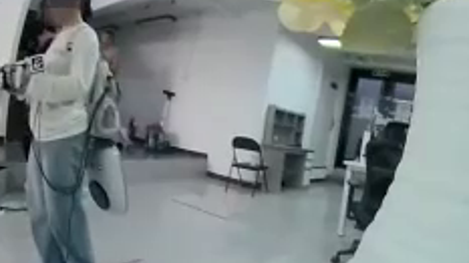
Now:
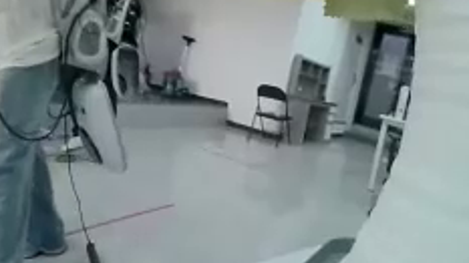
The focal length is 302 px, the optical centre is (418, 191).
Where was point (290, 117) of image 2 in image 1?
[266, 166]
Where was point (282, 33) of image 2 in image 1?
[255, 85]
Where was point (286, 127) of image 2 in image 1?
[263, 176]
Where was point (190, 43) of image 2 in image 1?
[170, 97]
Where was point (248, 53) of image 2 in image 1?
[224, 105]
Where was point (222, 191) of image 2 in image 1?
[192, 244]
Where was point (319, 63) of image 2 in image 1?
[293, 111]
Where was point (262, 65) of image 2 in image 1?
[238, 116]
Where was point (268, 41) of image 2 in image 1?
[243, 92]
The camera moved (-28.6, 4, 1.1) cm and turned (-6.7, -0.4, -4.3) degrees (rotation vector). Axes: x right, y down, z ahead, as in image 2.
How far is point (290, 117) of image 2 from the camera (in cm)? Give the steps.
Same point in image 1: (266, 166)
Lens distortion: too large to triangulate
Depth ≈ 396.6 cm
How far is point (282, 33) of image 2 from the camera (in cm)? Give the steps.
Same point in image 1: (255, 85)
Lens distortion: too large to triangulate
Depth ≈ 371.6 cm
